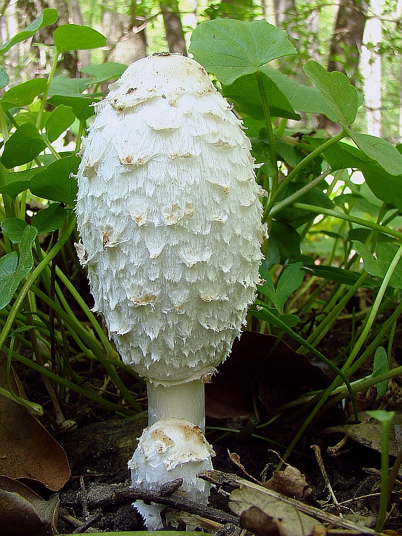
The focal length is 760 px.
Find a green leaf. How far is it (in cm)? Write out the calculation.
Pixel: (238, 47)
Edges: (189, 49), (290, 44)
Apparent span = √((290 − 189)² + (49 − 44)²) = 101 px
Real span ≈ 3.9 cm
Depth = focal length × real span ÷ apparent span = 760 × 3.9 ÷ 101 = 29.3 cm
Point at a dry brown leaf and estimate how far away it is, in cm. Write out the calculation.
Pixel: (260, 376)
Edges: (205, 394), (309, 362)
Apparent span = √((309 − 205)² + (394 − 362)²) = 109 px
Real span ≈ 4.6 cm
Depth = focal length × real span ÷ apparent span = 760 × 4.6 ÷ 109 = 32.1 cm
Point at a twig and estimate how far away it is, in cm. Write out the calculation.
Pixel: (161, 500)
Edges: (90, 497), (237, 517)
Apparent span = √((237 − 90)² + (517 − 497)²) = 148 px
Real span ≈ 4.7 cm
Depth = focal length × real span ÷ apparent span = 760 × 4.7 ÷ 148 = 24.1 cm
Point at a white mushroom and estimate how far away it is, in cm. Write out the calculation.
Pixel: (169, 228)
Edges: (163, 54), (206, 493)
Apparent span = √((206 − 163)² + (493 − 54)²) = 441 px
Real span ≈ 14.6 cm
Depth = focal length × real span ÷ apparent span = 760 × 14.6 ÷ 441 = 25.2 cm
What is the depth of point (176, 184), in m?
0.243
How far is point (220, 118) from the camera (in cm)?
25.2
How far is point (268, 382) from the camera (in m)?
0.324
